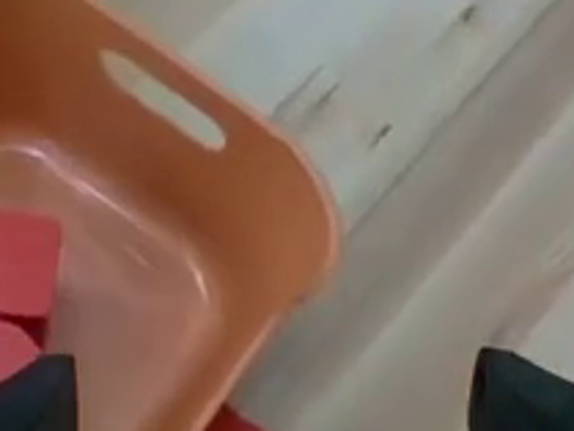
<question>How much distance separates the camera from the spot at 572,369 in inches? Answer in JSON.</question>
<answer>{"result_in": 13.8}</answer>
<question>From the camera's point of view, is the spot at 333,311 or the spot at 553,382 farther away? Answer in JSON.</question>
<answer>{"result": "spot at 333,311"}</answer>
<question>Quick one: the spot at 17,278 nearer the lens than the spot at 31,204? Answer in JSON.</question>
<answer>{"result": true}</answer>
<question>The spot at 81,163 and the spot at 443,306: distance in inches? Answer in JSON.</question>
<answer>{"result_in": 5.8}</answer>
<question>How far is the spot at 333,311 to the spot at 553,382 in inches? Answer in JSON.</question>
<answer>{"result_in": 9.3}</answer>
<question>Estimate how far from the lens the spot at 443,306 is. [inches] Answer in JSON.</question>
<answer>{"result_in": 13.6}</answer>
